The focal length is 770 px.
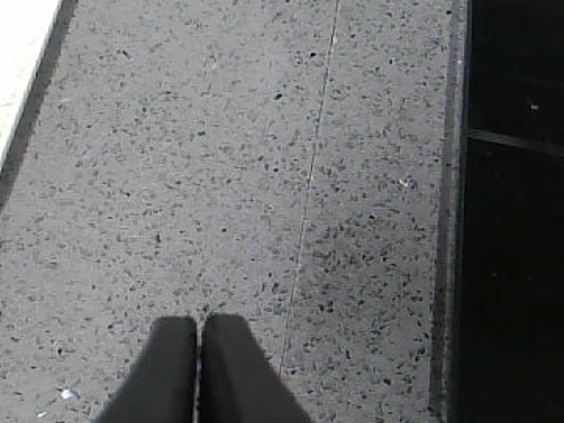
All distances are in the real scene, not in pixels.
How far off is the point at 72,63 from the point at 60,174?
0.06 metres

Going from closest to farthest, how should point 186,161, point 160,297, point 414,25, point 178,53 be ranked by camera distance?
point 160,297 < point 186,161 < point 178,53 < point 414,25

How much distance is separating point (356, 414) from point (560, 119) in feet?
0.52

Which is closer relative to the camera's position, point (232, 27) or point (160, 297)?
point (160, 297)

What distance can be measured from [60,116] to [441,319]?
173 mm

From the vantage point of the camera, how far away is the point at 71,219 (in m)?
0.30

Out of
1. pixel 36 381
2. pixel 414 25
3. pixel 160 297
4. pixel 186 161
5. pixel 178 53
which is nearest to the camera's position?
pixel 36 381

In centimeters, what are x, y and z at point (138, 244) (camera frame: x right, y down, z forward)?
(-5.5, 1.3, 29.5)

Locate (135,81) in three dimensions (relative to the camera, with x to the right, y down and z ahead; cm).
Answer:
(-6.4, -5.7, 33.1)

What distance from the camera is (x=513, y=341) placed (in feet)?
0.96

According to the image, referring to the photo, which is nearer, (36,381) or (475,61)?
(36,381)

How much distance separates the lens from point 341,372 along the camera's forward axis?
284mm

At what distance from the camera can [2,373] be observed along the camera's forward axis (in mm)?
265

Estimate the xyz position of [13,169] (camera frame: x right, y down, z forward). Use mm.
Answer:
(-108, -17, 302)

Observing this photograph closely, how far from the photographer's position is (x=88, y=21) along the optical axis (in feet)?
1.12

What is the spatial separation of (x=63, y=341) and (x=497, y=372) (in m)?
0.15

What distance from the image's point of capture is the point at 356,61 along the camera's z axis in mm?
353

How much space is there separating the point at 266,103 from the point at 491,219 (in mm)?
103

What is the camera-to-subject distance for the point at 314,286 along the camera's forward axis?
298 millimetres

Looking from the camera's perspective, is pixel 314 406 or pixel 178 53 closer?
pixel 314 406

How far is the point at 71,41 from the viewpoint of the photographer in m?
0.34

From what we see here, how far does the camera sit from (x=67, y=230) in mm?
294

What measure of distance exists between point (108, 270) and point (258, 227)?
0.06 metres
